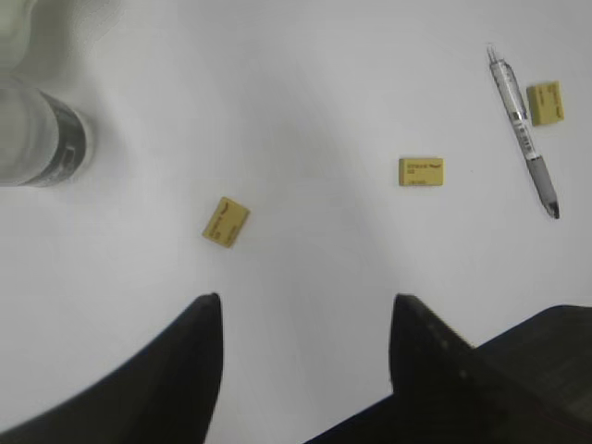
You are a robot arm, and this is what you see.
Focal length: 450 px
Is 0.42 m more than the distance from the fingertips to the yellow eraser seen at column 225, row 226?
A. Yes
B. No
A.
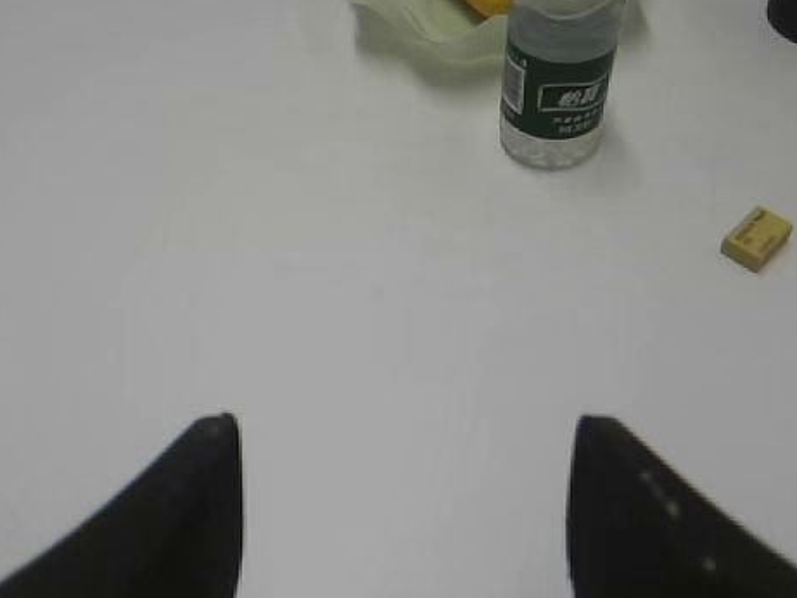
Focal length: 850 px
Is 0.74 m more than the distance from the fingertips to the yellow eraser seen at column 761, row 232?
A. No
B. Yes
B.
